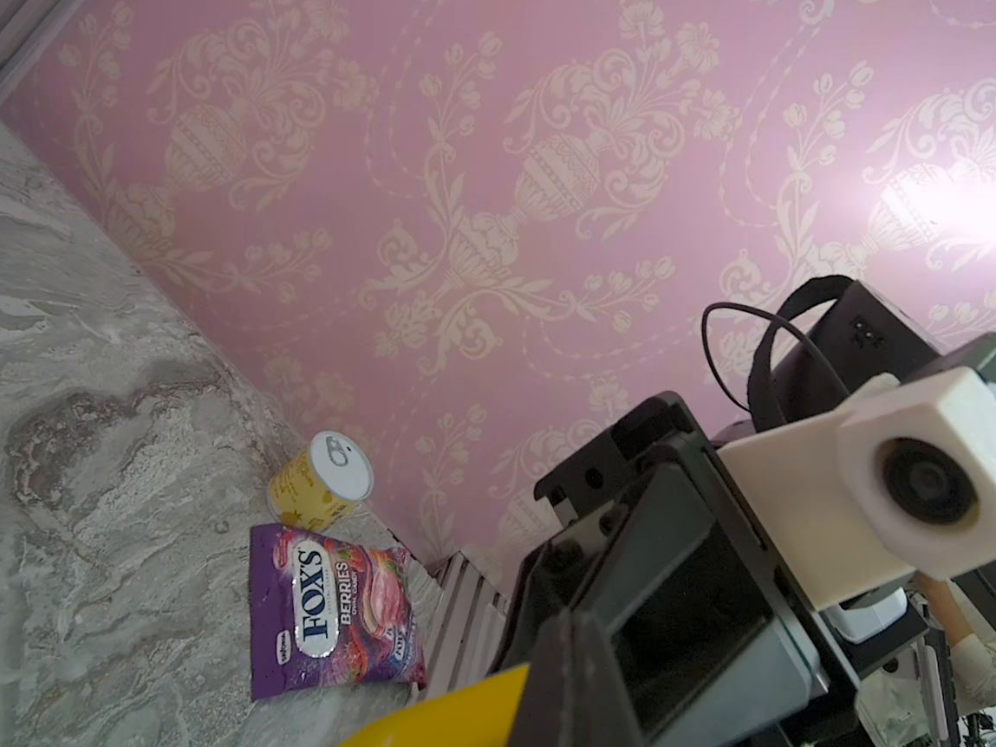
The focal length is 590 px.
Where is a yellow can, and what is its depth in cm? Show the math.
Pixel: (322, 484)
Opposite edges: (294, 458), (349, 514)
Size in pixels = √((349 - 294)² + (514 - 458)²) = 78 px
True size ≈ 7.1 cm
Distance from the camera = focal length · true size / size in pixels = 590 · 7.1 / 78 = 53.7 cm
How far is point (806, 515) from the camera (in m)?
0.171
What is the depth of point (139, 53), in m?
0.629
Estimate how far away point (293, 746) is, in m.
0.431
